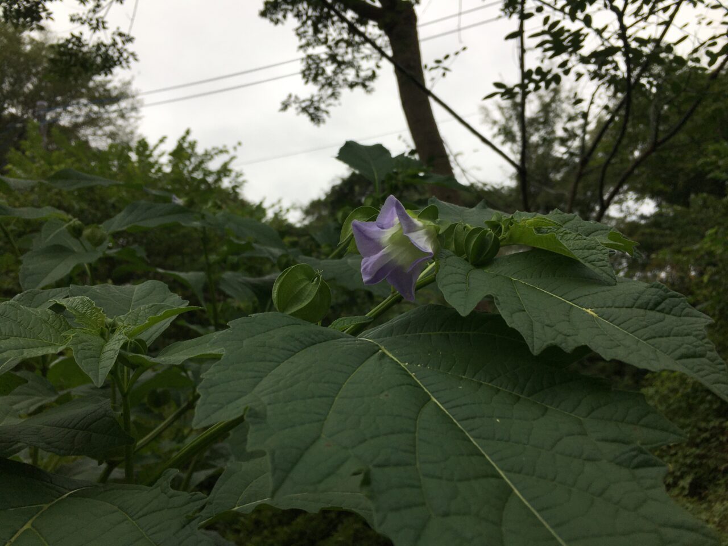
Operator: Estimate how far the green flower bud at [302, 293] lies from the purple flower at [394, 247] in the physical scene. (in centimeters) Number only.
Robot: 4.0
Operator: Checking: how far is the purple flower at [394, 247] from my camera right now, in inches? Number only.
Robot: 11.4
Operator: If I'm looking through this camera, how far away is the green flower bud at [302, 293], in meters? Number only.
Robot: 0.297
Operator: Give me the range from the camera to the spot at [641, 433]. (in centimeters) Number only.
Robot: 23.0
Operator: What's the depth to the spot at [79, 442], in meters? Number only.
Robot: 0.288
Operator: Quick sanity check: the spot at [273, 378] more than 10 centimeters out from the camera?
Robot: yep
